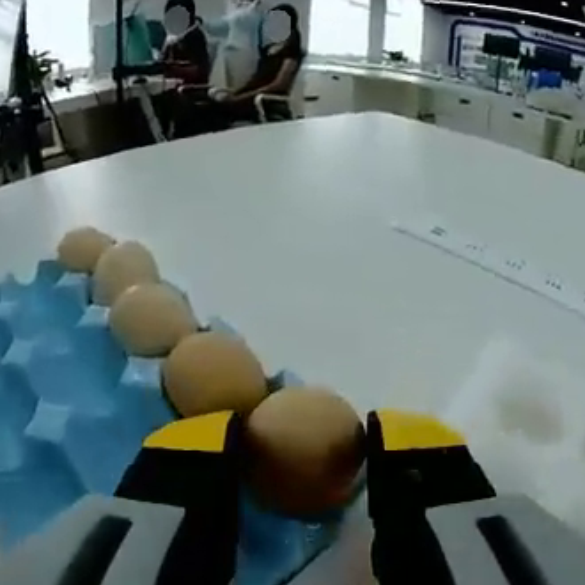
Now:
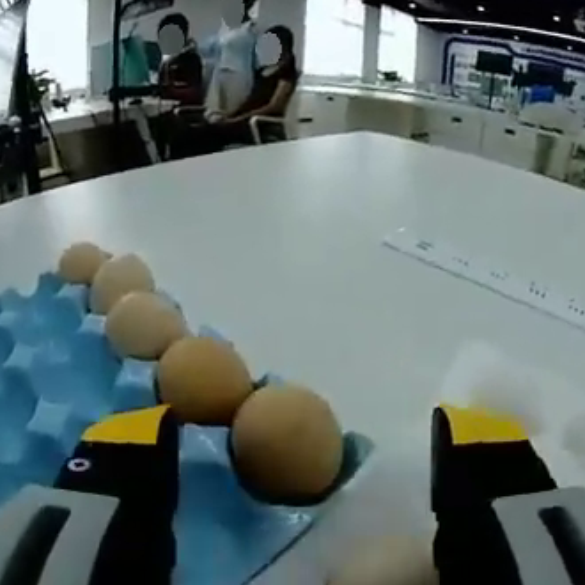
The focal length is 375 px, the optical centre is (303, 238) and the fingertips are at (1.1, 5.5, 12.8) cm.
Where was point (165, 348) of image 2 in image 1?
[174, 344]
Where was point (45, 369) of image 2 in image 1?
[44, 365]
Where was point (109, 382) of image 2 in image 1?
[113, 380]
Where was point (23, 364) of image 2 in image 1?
[22, 360]
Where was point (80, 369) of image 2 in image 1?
[82, 366]
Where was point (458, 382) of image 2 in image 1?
[479, 382]
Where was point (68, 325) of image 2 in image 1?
[69, 317]
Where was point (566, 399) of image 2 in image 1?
[584, 400]
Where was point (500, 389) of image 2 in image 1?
[520, 389]
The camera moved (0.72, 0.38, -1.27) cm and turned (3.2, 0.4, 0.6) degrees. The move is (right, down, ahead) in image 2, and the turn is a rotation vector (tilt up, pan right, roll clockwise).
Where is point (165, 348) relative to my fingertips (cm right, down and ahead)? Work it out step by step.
In image 1: (174, 344)
Lens distortion: too large to triangulate
Estimated depth ≈ 16.2 cm
Right of the camera ≈ -6.5 cm
Down from the camera ≈ 5.2 cm
Offset = (right, down, depth) - fingertips = (-6.5, 5.2, 16.2) - (1.1, 5.5, 12.8) = (-7.6, -0.3, 3.4) cm
Between the fingers? no
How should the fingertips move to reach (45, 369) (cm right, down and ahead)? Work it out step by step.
In image 1: (44, 365)
Lens distortion: large, but it mostly cancels out here
With the camera's turn undone = (44, 365) rotated by (-3.2, -0.4, -0.6) degrees = (36, 392)
Shift in y = 392 - 369 = 23 px
Pixels from centre = 392 - 238 = 154 px
Depth = (focal length × move down - pixels from centre × move ahead) / shift = (375 × 0.38 - 154 × (-1.27)) / 23 = (142.5 - (-195.58)) / 23 = 338.08 / 23 = 14.7 cm
Right of the camera ≈ -13.0 cm
Down from the camera ≈ 6.6 cm
Offset = (right, down, depth) - fingertips = (-13.0, 6.6, 14.7) - (1.1, 5.5, 12.8) = (-14.1, 1.1, 1.9) cm
Between the fingers? no
